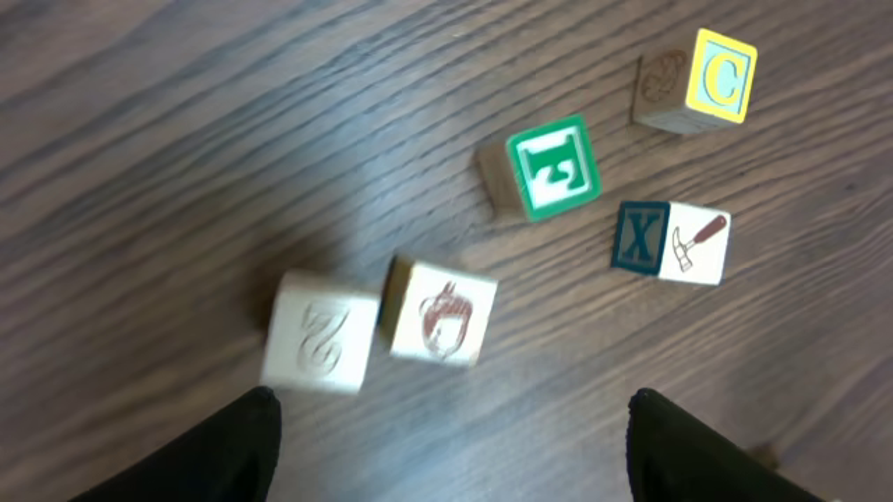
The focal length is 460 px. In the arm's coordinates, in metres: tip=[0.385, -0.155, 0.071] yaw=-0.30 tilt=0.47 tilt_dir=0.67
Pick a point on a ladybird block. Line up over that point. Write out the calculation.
Ladybird block: at (438, 299)
Spot straight below the gripper: (399, 345)
Gap right in the image ≈ 0.013 m
Gap up in the image ≈ 0.016 m
Image right, in the arm's axes = (cos(yaw), sin(yaw)) = (cos(-0.30), sin(-0.30)) = (0.955, -0.296)
Image up, in the arm's axes = (-sin(yaw), cos(yaw)) = (0.296, 0.955)
Move = gap right × image right + gap up × image up = 0.013 × (0.955, -0.296) + 0.016 × (0.296, 0.955) = (0.017, 0.011) m
Target = tip + move = (0.385, -0.155) + (0.017, 0.011) = (0.402, -0.144) m
Distance to move = √(0.017² + 0.011²) = 0.02025 m
Lined up to begin with (within 0.02 m)? 0.02025 ≥ 0.02, so no
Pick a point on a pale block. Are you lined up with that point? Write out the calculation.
Pale block: at (324, 311)
Spot straight below the gripper: (399, 345)
Gap right in the image ≈ -0.023 m
Gap up in the image ≈ 0.013 m
Image right, in the arm's axes = (cos(yaw), sin(yaw)) = (cos(-0.30), sin(-0.30)) = (0.955, -0.296)
Image up, in the arm's axes = (-sin(yaw), cos(yaw)) = (0.296, 0.955)
Move = gap right × image right + gap up × image up = -0.023 × (0.955, -0.296) + 0.013 × (0.296, 0.955) = (-0.018, 0.019) m
Target = tip + move = (0.385, -0.155) + (-0.018, 0.019) = (0.367, -0.136) m
Distance to move = √((-0.018)² + 0.019²) = 0.026 m
Lined up (within 0.02 m)? 0.026 ≥ 0.02, so no
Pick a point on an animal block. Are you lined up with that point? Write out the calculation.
Animal block: at (695, 74)
Spot straight below the gripper: (399, 345)
Gap right in the image ≈ 0.109 m
Gap up in the image ≈ 0.095 m
Image right, in the arm's axes = (cos(yaw), sin(yaw)) = (cos(-0.30), sin(-0.30)) = (0.955, -0.296)
Image up, in the arm's axes = (-sin(yaw), cos(yaw)) = (0.296, 0.955)
Move = gap right × image right + gap up × image up = 0.109 × (0.955, -0.296) + 0.095 × (0.296, 0.955) = (0.132, 0.058) m
Target = tip + move = (0.385, -0.155) + (0.132, 0.058) = (0.517, -0.097) m
Distance to move = √(0.132² + 0.058²) = 0.144 m
Lined up (within 0.02 m)? 0.144 ≥ 0.02, so no
